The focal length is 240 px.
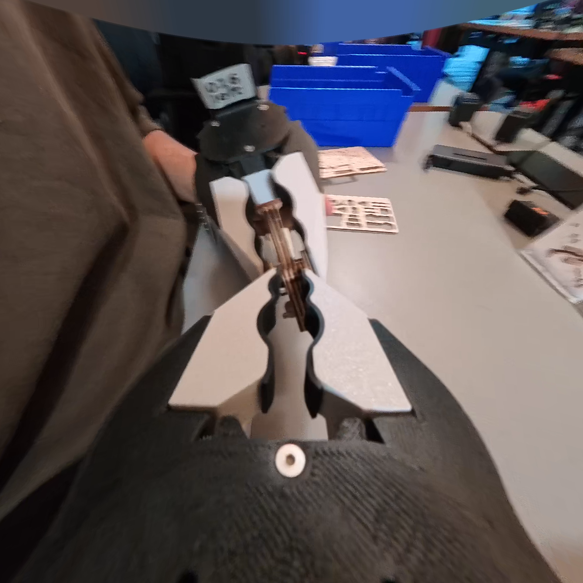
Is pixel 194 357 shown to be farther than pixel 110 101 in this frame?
No

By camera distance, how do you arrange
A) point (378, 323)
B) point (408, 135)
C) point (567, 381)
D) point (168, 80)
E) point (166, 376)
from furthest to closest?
point (168, 80) > point (408, 135) > point (567, 381) > point (378, 323) > point (166, 376)

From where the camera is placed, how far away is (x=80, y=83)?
0.197 metres

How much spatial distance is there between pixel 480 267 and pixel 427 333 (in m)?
0.137

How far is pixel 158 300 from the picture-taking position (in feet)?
0.757

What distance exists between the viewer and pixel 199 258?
31.4 centimetres

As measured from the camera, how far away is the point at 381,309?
0.870 ft

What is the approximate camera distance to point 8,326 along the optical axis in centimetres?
12.8

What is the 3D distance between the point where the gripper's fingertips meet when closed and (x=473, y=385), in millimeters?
197

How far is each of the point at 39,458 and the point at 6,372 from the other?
74mm

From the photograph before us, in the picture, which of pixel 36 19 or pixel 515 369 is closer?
pixel 36 19

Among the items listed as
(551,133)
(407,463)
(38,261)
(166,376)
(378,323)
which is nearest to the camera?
(407,463)

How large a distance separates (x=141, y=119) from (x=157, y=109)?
2.888 feet

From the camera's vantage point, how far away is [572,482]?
0.172 m

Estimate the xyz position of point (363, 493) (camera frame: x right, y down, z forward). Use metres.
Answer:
(0.013, 0.037, 0.045)

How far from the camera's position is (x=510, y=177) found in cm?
44.1

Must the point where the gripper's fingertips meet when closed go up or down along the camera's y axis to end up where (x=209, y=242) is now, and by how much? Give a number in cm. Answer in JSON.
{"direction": "up", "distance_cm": 5.3}

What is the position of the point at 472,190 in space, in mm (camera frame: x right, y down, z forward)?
(313, -175, 424)

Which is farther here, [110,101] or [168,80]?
[168,80]

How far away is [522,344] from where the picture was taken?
0.785 ft

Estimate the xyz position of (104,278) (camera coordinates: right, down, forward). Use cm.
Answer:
(-15.5, -1.1, 20.3)

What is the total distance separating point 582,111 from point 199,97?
2602 millimetres

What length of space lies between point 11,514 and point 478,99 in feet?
3.138

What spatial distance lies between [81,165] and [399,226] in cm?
35.8

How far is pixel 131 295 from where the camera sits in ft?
0.703

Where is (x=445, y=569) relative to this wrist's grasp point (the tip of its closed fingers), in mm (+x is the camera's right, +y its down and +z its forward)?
(24, 57, -115)

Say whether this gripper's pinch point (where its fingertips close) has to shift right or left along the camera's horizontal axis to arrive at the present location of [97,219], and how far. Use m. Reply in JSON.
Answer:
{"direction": "left", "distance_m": 0.149}
